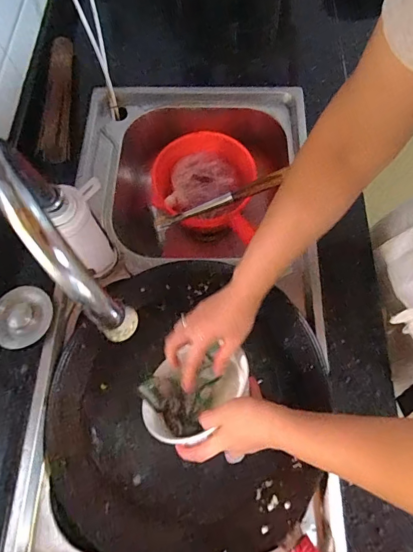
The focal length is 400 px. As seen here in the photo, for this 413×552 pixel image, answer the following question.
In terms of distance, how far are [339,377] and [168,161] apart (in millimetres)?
500

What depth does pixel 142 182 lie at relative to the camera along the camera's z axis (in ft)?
2.809

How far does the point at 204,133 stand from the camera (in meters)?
0.761

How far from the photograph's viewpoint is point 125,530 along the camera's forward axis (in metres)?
0.546

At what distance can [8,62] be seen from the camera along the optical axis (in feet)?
2.109

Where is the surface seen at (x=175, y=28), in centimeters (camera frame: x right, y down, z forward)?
(-8.0, -62.9, 93.9)

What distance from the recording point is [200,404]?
58.8 cm

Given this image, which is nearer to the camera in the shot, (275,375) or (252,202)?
(275,375)

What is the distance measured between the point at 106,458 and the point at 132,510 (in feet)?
0.231

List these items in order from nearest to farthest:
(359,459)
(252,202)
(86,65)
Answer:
(359,459)
(252,202)
(86,65)

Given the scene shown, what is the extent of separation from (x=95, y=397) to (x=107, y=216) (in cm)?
26.8

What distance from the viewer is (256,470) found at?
56.6 centimetres

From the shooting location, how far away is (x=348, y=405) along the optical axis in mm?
535

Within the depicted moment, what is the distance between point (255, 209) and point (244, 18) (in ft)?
1.940

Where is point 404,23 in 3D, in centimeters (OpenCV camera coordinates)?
(14.0, -17.9, 25.0)

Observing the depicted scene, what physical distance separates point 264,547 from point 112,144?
0.632m

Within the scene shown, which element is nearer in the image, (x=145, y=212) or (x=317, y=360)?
(x=317, y=360)

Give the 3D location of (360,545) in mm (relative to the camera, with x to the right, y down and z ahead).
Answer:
(185, 314, 505)

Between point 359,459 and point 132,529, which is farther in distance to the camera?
point 132,529

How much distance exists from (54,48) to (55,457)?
0.679 m

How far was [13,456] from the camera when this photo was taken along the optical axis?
56.4cm

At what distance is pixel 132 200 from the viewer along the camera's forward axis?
88.2 cm

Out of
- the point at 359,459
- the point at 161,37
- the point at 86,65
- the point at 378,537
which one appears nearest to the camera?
the point at 359,459
